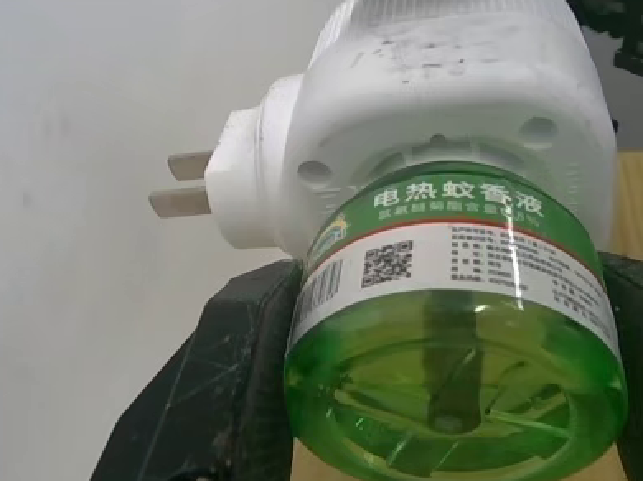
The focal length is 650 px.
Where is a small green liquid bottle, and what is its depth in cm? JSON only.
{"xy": [455, 373], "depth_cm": 7.2}
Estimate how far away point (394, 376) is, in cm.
7.3
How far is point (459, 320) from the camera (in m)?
0.067
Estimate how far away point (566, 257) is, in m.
0.075
